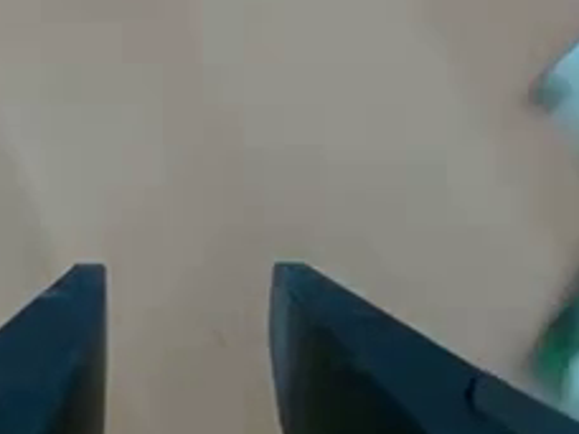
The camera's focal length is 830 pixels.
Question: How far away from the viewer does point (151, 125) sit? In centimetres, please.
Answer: 17.7 centimetres

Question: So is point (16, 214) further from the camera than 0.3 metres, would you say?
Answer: nope

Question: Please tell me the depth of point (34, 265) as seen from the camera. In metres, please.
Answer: 0.170 metres

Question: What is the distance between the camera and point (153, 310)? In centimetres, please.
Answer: 17.2 centimetres

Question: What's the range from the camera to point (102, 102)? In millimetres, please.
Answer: 177 millimetres

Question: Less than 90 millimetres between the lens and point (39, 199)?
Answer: nope

